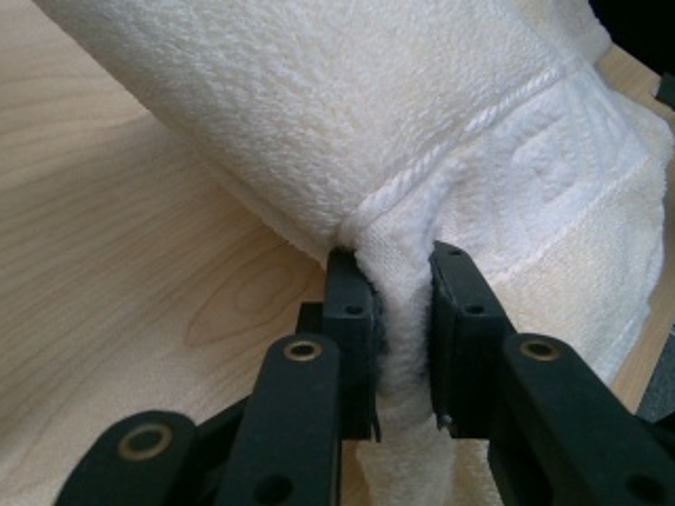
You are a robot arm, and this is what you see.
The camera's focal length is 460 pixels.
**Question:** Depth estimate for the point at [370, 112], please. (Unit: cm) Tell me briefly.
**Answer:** That's 9.3 centimetres.

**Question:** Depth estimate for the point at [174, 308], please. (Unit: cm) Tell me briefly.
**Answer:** That's 15.3 centimetres.

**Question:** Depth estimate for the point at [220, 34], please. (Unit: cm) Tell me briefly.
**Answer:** That's 8.0 centimetres.

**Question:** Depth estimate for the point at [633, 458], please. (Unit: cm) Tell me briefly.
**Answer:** That's 4.8 centimetres.

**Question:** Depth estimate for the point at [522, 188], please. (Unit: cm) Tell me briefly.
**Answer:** That's 11.9 centimetres.

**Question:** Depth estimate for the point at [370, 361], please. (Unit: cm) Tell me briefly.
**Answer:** That's 7.9 centimetres.

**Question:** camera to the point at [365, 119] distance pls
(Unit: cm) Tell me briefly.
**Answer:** Somewhere near 9.2 centimetres.

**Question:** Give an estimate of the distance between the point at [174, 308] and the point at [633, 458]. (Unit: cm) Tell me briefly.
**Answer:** Somewhere around 13.5 centimetres.

